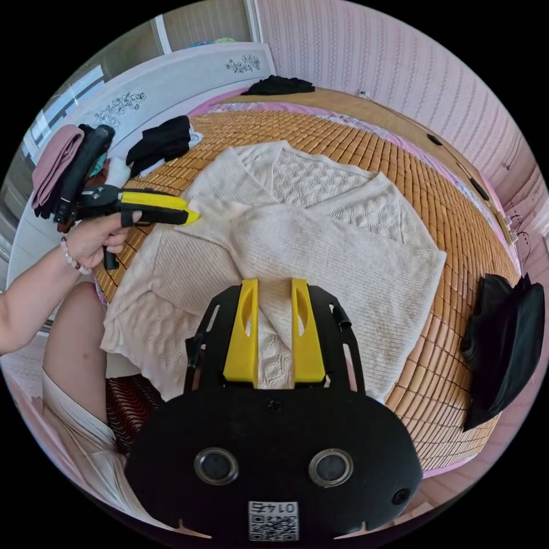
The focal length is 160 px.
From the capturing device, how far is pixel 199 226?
0.245m

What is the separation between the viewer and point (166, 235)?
9.76 inches

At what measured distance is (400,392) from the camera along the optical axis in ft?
0.527

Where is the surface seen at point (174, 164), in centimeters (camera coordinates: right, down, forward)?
(-32.2, -36.4, 37.0)

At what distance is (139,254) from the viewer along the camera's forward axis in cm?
24.5

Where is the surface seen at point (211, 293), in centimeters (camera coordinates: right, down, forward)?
(-8.7, 1.7, 20.9)

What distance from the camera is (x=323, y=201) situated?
27.2 centimetres

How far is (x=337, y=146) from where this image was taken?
0.355m

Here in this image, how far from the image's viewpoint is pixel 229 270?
219 millimetres

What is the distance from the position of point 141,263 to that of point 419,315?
1.607 feet

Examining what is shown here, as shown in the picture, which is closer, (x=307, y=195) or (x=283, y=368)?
(x=283, y=368)

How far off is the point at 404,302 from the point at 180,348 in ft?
1.107

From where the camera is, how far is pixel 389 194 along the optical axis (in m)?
0.270

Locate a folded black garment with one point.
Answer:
(504,343)

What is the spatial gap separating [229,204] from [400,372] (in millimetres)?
393

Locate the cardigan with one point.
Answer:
[320, 251]

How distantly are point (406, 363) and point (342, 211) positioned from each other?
0.910 ft

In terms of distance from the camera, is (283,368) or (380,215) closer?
(283,368)
